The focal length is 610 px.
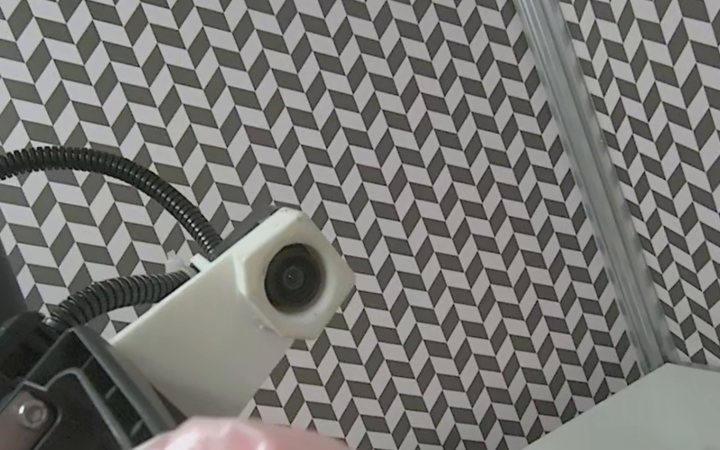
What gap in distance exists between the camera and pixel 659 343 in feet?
2.437

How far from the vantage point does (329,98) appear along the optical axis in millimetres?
655

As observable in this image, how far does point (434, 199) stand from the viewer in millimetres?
683

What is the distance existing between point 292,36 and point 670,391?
0.514 meters

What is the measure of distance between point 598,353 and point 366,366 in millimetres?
289

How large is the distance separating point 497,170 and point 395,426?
0.960ft

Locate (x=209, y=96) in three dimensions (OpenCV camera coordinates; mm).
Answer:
(-153, -119, 618)

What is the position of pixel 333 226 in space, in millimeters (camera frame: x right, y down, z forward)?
(-29, 5, 652)

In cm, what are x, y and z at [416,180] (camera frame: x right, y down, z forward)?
(6.0, -4.1, 67.7)

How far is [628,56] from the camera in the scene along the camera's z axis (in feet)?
2.161

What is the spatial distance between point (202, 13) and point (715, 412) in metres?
0.602

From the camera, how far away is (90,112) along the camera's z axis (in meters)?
0.585

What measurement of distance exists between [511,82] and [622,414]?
1.161 feet

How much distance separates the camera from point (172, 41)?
612mm

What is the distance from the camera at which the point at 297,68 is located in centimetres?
64.7

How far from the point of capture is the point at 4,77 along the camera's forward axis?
22.28 inches

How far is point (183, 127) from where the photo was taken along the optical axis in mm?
608

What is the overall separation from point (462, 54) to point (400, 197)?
0.539 feet
